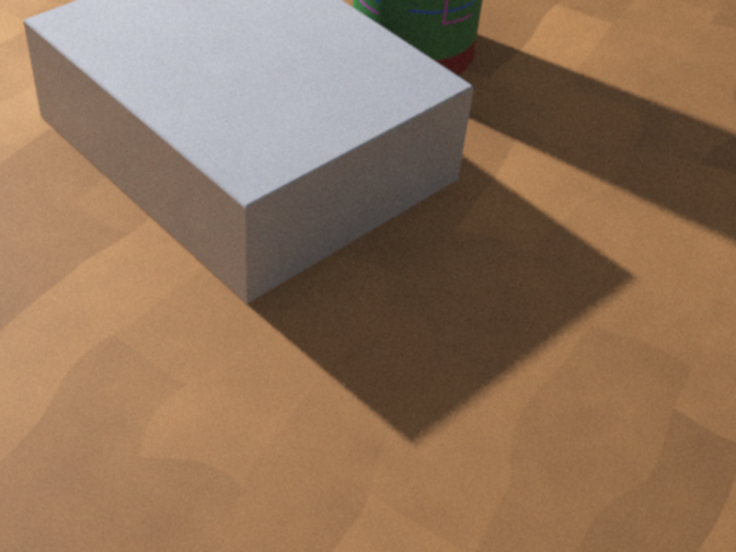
What is the distance between point (250, 489) and the box seen at (251, 122), measured point to point, in centimeters?
15.7

What is the distance between point (492, 58) and point (602, 283), measured point to point, in centimeters?
17.7

What is the distance between point (150, 179) and point (196, 276), measured point to point, in centimeters?
4.8

What is the distance between point (310, 84) and point (437, 490), measured point to point, in centimeters?
19.0

